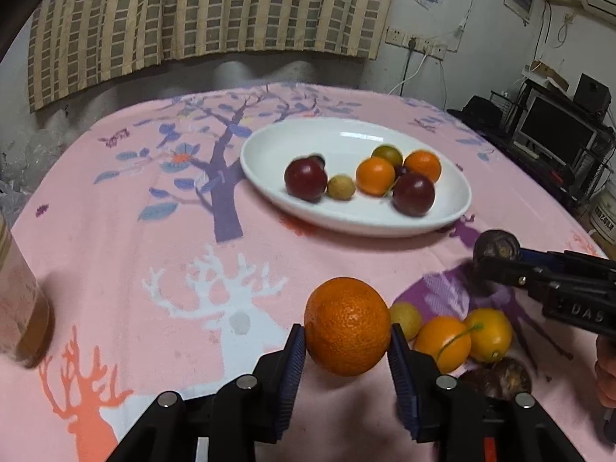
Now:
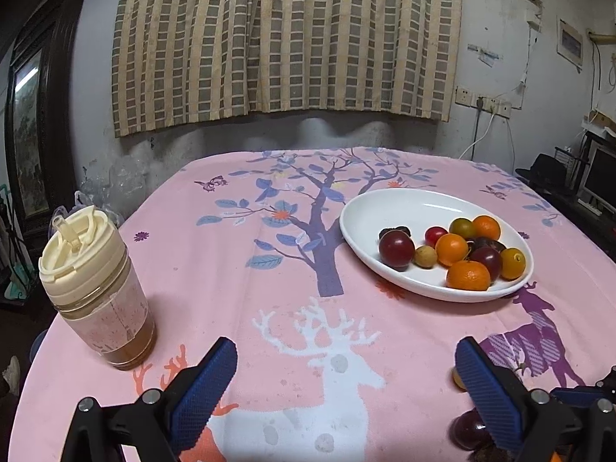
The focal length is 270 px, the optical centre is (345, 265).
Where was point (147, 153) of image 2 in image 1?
[62, 123]
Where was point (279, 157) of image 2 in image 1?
[188, 101]
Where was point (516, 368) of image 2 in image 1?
[461, 311]
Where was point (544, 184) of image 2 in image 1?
[478, 125]
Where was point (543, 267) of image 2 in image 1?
[481, 200]
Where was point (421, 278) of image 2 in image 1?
[336, 211]
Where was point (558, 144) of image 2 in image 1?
[495, 88]
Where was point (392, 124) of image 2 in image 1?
[315, 63]
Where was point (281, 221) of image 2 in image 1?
[180, 164]
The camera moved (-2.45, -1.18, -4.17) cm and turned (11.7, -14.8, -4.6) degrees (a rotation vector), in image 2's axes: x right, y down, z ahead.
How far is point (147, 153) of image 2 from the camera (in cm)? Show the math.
In image 1: (62, 123)
Lens distortion: too large to triangulate
Estimated depth ≈ 89.0 cm
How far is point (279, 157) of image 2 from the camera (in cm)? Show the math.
In image 1: (188, 101)
Lens distortion: too large to triangulate
Estimated depth ≈ 58.7 cm
